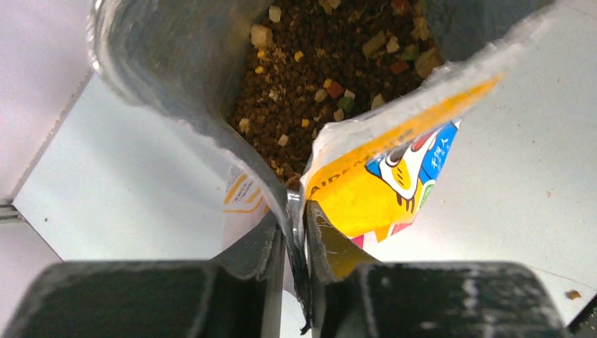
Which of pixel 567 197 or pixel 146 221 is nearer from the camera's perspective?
pixel 567 197

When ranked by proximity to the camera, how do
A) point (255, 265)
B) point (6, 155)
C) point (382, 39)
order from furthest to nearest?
point (6, 155) > point (382, 39) > point (255, 265)

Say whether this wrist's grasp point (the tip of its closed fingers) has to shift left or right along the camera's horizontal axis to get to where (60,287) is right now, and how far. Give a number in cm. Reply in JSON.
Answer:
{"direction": "left", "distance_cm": 2.4}

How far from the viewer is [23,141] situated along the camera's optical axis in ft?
1.604

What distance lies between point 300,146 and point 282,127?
1.13 inches

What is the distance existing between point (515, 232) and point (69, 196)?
0.628m

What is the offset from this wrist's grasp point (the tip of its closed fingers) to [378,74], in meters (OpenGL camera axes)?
(0.073, 0.104, -0.125)

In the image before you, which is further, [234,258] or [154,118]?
[154,118]

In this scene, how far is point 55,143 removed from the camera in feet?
1.628

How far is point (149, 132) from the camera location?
0.452 meters

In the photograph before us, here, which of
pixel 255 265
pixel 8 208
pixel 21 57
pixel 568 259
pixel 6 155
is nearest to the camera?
pixel 255 265

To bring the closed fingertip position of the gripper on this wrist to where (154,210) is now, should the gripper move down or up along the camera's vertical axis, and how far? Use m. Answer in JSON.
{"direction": "down", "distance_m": 0.043}

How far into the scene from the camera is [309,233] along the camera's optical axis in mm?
104

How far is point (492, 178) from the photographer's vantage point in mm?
338

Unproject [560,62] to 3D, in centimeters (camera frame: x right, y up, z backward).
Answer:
(28.5, 11.8, -32.9)

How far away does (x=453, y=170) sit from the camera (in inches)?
13.72

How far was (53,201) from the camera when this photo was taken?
1.606ft

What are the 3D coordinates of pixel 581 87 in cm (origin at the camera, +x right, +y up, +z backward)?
(30.2, 8.8, -32.3)

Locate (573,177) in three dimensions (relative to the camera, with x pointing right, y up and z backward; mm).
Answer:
(291, -8, -320)

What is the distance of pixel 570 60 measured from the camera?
327mm

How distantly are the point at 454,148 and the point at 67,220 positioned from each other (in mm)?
577

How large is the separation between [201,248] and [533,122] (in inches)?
17.20

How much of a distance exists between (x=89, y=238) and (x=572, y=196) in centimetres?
64.1

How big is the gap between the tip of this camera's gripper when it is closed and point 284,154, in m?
0.137

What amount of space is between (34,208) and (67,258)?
0.354ft

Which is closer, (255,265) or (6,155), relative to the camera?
(255,265)

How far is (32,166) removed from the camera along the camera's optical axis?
0.505 metres
